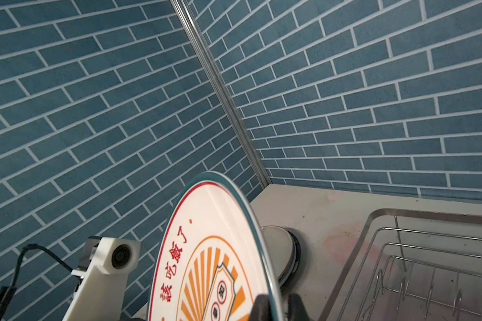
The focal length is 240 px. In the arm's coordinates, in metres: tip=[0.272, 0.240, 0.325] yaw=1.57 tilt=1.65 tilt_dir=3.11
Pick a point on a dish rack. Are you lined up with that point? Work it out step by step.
Dish rack: pixel (431, 300)
Spot straight below the gripper: (272, 306)
Gap right in the picture ~ 0.135 m
Gap up in the picture ~ 0.205 m
Picture right, in the arm's axes = (cos(yaw), sin(yaw)) = (cos(1.57), sin(1.57)) = (0.001, 1.000)
Picture up, in the arm's axes = (-sin(yaw), cos(yaw)) = (-1.000, 0.001)
Move = gap right * picture right + gap up * picture up = 0.135 * (0.001, 1.000) + 0.205 * (-1.000, 0.001) = (-0.205, 0.135) m
Goal = tip + move = (0.272, 0.240) + (-0.205, 0.135) = (0.067, 0.375) m
Distance to move = sqrt((-0.205)**2 + 0.135**2) = 0.245 m
Lined up (within 0.02 m)? 0.245 >= 0.02, so no
